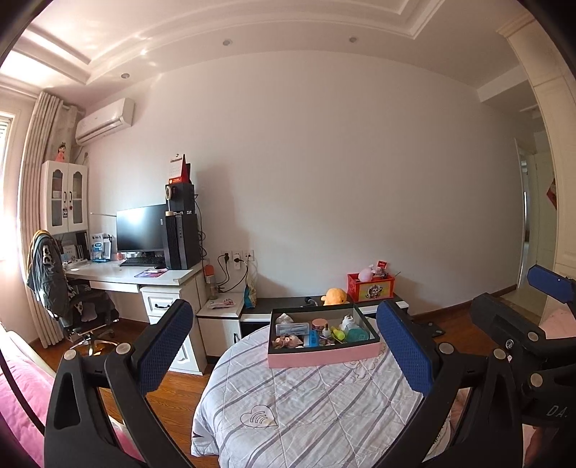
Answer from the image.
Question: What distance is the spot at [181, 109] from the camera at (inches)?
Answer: 61.3

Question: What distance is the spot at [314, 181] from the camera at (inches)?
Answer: 63.4

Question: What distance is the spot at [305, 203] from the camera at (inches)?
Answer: 63.9

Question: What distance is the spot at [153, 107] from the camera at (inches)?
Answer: 61.1

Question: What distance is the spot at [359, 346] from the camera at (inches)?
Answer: 18.1

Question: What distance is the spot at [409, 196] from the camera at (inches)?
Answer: 63.5

